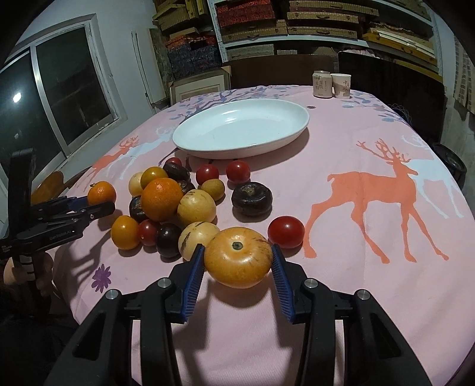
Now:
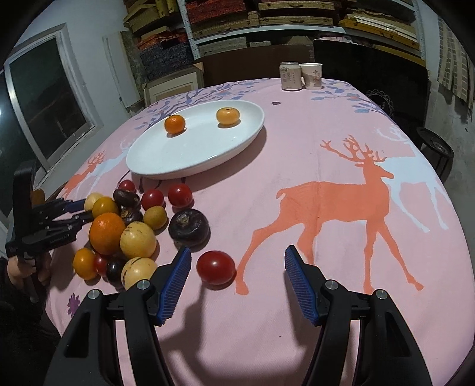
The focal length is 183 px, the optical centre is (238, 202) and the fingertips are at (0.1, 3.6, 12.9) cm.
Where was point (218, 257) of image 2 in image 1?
[291, 221]
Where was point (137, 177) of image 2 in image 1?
[183, 157]
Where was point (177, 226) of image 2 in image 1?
[242, 195]
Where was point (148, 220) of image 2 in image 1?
[208, 190]
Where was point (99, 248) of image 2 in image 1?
[153, 211]
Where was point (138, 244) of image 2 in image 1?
[202, 208]
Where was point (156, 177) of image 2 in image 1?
[208, 155]
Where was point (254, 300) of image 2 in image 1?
[323, 262]
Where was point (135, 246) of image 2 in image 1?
[198, 210]
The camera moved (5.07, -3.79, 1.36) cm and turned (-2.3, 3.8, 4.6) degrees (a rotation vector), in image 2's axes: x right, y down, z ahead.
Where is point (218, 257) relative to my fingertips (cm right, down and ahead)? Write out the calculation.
Same point in image 1: (291, 221)
Lens distortion: small
Corrected for the turn = (291, 221) rotated by (2.3, -3.8, -4.6) degrees = (279, 210)
Disparity in x = 279 - 218 = 61 px
Pixels from centre = 279 - 238 = 41 px
Depth = (focal length * move right - pixels from centre * move ahead) / disparity = (183 * 5.07 - 41 * 1.36) / 61 = (927.81 - 55.76) / 61 = 872.05 / 61 = 14.3 cm
Right of the camera = (x - centre x) * depth / focal length = (218 - 238) * 14.3 / 183 = -1.6 cm
Down from the camera = (y - centre y) * depth / focal length = (257 - 202) * 14.3 / 183 = 4.3 cm
Offset = (right, down, depth) - fingertips = (-1.6, 4.3, 14.3) - (0.1, 3.6, 12.9) = (-1.7, 0.7, 1.4) cm
Between the fingers? maybe
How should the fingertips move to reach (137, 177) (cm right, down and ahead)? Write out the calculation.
Same point in image 1: (183, 157)
Lens distortion: too large to triangulate
Depth ≈ 28.7 cm
Right of the camera ≈ -18.1 cm
Down from the camera ≈ -4.4 cm
Offset = (right, down, depth) - fingertips = (-18.1, -4.4, 28.7) - (0.1, 3.6, 12.9) = (-18.2, -8.0, 15.8) cm
Between the fingers? no
